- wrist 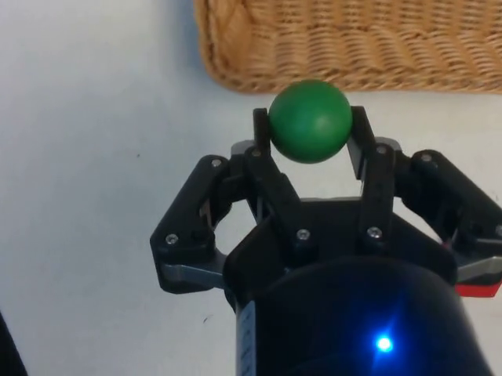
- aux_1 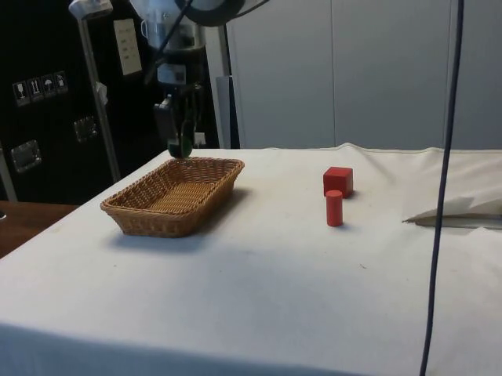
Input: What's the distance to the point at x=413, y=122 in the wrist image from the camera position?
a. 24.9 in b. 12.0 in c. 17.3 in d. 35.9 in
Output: c.
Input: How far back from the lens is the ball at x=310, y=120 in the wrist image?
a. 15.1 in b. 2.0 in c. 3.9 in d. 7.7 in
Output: d.
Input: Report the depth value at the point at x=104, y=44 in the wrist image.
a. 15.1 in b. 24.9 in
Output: a.
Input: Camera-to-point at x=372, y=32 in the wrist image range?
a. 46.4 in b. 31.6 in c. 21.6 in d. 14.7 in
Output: d.
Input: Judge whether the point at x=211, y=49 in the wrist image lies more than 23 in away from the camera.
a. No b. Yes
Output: a.
